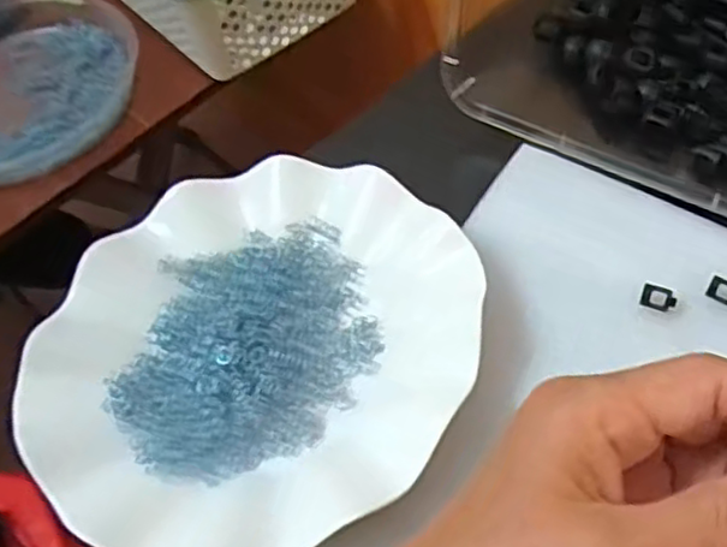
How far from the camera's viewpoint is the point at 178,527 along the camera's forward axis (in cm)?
30.6

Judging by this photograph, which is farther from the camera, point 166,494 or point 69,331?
point 69,331

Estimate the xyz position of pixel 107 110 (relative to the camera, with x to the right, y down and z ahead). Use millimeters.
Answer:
(-242, -157, 785)

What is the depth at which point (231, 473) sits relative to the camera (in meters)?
0.319

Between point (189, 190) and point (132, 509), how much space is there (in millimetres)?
148

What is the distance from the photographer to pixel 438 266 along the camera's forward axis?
13.21 inches

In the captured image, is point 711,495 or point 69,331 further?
point 69,331

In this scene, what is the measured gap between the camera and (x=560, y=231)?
366 mm

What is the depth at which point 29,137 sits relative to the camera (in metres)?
0.749

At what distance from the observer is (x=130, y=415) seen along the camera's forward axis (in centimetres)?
33.6

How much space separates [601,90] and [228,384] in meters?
0.222

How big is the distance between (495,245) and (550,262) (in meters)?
0.026

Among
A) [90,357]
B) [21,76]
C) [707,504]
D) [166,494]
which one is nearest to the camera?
[707,504]

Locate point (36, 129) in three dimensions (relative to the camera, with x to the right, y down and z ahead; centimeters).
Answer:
(-29.4, -13.2, 75.5)

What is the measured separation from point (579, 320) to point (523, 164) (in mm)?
92

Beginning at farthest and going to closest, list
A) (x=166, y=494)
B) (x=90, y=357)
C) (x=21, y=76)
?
(x=21, y=76) > (x=90, y=357) > (x=166, y=494)

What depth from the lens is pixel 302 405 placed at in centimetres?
32.4

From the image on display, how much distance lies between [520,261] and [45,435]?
209 millimetres

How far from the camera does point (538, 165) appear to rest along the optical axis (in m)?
0.385

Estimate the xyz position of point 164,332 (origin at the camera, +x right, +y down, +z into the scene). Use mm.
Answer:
(-84, 25, 353)

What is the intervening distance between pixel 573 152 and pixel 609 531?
0.741 ft

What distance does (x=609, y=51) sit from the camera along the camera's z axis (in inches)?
15.15

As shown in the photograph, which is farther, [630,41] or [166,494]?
[630,41]
